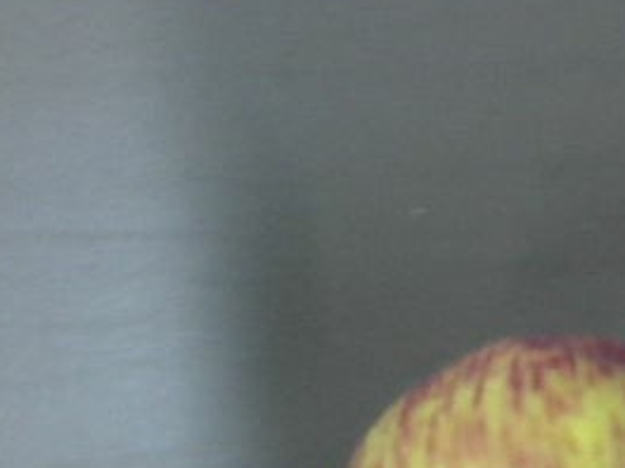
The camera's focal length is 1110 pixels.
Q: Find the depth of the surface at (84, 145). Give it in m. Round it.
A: The surface at (84, 145) has a depth from the camera of 0.25 meters.
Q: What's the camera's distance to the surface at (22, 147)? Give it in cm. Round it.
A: Along the camera's viewing axis, the surface at (22, 147) is 25 centimeters out.
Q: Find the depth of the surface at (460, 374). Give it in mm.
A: From the lens, the surface at (460, 374) is about 127 millimeters away.
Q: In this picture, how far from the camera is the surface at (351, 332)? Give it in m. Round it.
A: Along the camera's viewing axis, the surface at (351, 332) is 0.25 meters out.
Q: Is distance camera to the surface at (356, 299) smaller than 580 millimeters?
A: yes
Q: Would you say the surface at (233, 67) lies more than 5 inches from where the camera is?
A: yes
